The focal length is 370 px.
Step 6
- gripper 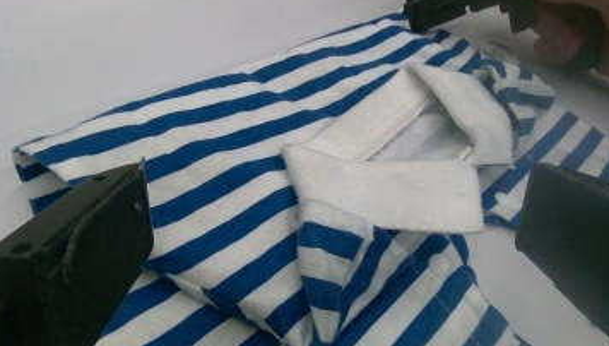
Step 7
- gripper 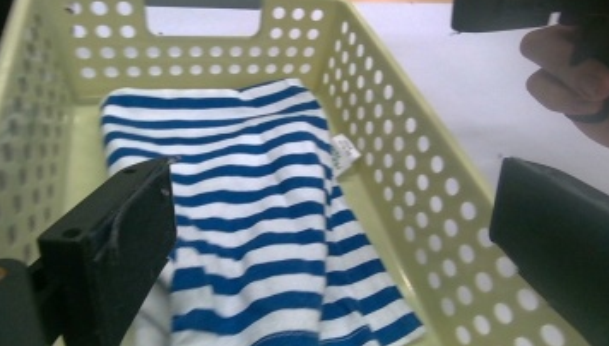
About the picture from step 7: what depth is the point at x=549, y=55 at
222 mm

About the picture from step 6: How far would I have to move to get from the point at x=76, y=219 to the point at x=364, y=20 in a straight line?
288 mm

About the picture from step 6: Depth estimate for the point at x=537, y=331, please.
157 mm

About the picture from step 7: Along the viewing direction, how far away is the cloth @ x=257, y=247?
191 mm

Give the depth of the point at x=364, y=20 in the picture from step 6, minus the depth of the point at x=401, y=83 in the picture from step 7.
75 mm

